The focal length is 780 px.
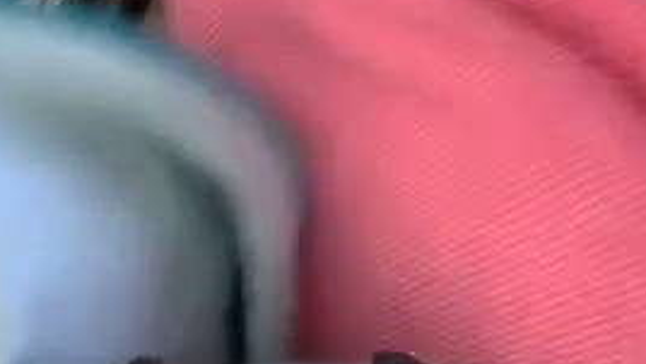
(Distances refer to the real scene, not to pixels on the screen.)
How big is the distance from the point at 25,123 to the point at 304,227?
6.7 cm

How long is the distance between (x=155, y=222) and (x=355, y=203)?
45 millimetres

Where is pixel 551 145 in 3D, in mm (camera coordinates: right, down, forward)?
(39, -6, 146)

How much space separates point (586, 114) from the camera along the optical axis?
142 mm

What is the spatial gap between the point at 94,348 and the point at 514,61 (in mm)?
106

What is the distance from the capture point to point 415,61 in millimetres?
155

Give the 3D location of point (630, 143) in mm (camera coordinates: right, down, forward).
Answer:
(50, -6, 140)

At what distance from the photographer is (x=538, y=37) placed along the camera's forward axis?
5.56 inches

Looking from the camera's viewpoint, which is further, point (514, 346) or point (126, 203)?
point (126, 203)

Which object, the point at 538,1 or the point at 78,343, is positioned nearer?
the point at 538,1

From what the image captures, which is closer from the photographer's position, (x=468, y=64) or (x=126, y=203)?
(x=468, y=64)

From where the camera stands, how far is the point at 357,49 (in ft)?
0.531

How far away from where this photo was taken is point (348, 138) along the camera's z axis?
0.168 metres

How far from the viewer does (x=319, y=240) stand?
175 millimetres

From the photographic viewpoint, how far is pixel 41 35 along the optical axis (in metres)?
0.163

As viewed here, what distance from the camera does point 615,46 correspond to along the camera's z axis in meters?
0.137

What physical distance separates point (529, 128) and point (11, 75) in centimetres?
10.7
